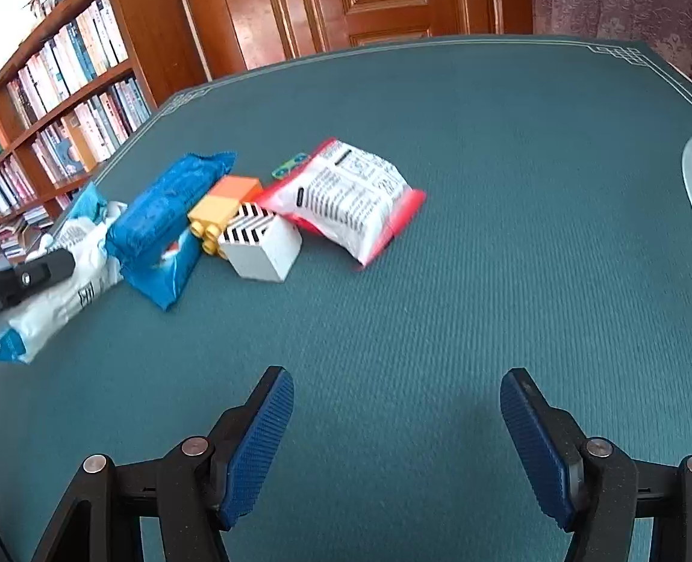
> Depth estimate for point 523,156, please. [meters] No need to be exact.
Roughly 0.21 meters.
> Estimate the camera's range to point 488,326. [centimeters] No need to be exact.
15 centimeters.
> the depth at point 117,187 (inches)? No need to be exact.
Close to 14 inches.
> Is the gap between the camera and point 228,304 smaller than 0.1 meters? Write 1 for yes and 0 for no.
0
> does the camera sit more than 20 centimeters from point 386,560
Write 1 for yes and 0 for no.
0
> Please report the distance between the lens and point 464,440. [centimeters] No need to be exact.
Somewhere near 12 centimeters.
